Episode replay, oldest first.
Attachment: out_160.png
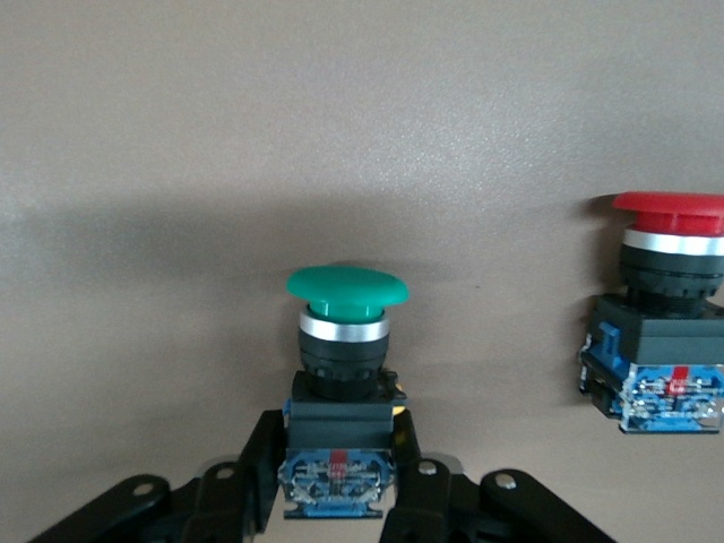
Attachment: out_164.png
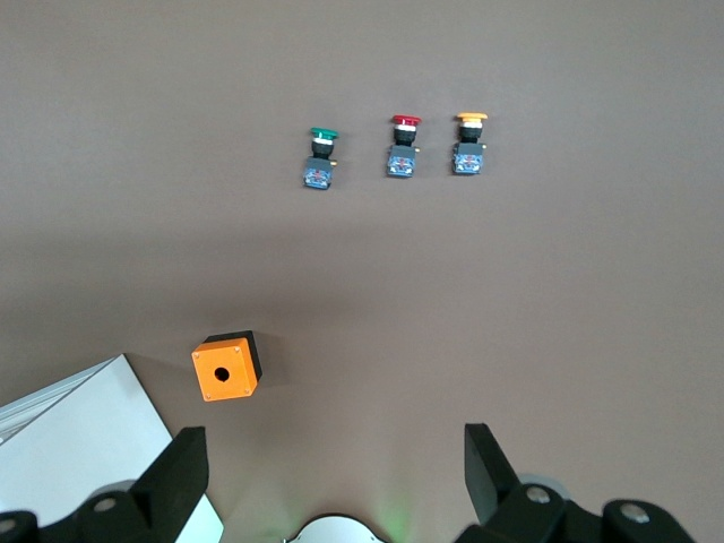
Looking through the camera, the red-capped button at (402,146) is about 0.573 m away.
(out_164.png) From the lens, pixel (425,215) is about 0.619 m away.
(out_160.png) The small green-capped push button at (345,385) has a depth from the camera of 0.136 m.
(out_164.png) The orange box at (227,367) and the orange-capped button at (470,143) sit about 0.452 m from each other.
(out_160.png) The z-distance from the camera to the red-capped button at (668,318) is 0.135 m.
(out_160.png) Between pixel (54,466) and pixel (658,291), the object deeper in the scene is pixel (54,466).
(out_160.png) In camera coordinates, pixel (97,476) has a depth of 0.166 m.
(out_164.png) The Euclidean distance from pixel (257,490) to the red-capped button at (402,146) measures 0.604 m.
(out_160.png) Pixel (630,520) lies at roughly 0.178 m from the camera.
